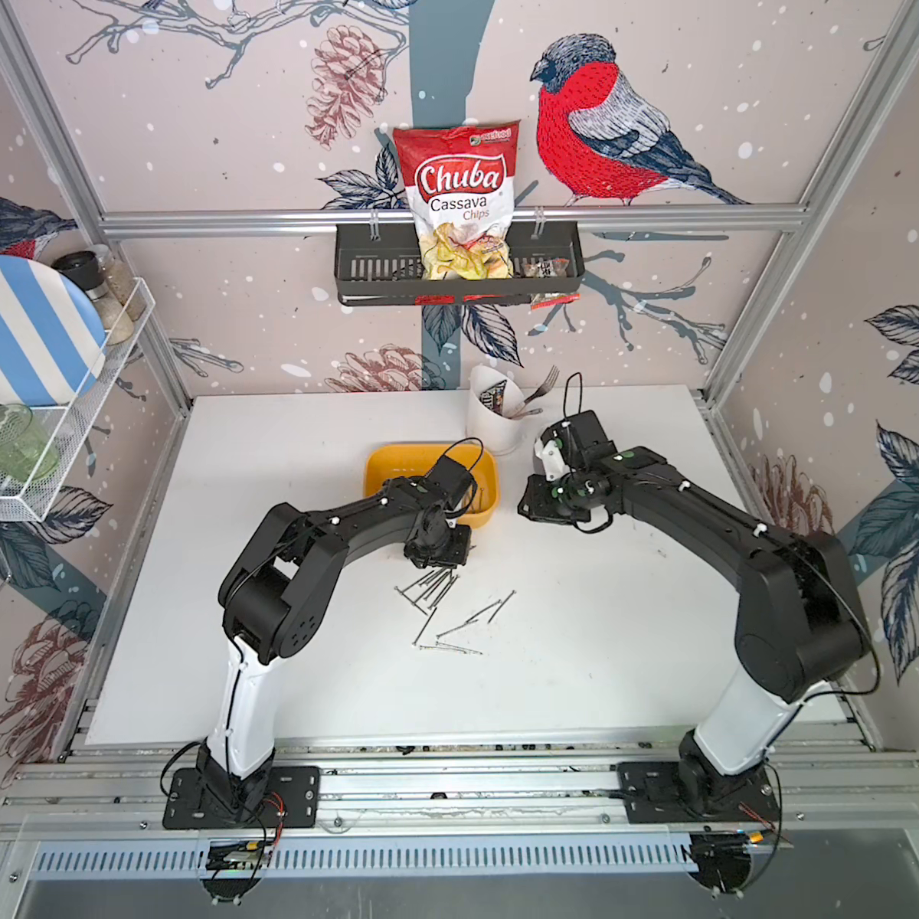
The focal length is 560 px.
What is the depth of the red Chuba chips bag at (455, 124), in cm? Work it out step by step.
Opposite edges: (391, 128), (519, 119)
Physical size ≈ 18.5 cm
Size in the image = √((519 − 391)² + (128 − 119)²) = 128 px
Distance = focal length × physical size / size in the image = 560 × 18.5 / 128 = 80.9 cm
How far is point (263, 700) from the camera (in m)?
0.59
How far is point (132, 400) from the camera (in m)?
1.11
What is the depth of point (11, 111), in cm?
77.7
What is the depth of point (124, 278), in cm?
88.3
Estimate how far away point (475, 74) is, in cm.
81.9
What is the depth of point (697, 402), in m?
1.24
